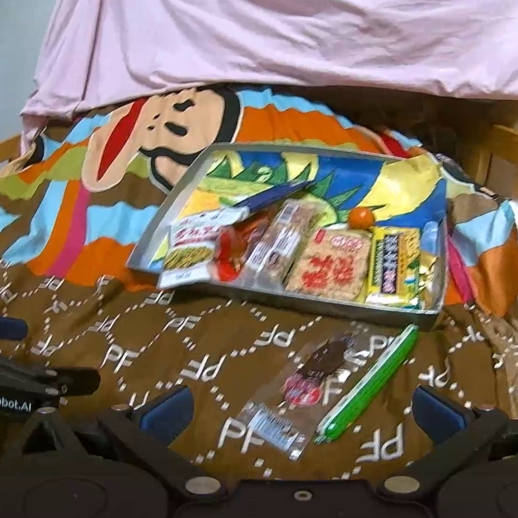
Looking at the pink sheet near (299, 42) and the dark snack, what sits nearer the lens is the dark snack.
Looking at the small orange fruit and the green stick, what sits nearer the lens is the green stick.
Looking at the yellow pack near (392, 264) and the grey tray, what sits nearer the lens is the yellow pack.
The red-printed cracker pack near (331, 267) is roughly 7.5cm across.
